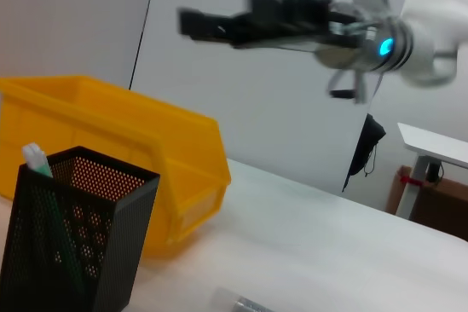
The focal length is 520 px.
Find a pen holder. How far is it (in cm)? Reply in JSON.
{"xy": [78, 225], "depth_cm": 32.8}
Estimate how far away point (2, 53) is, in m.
0.60
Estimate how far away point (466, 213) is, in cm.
233.2
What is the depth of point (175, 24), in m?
0.92
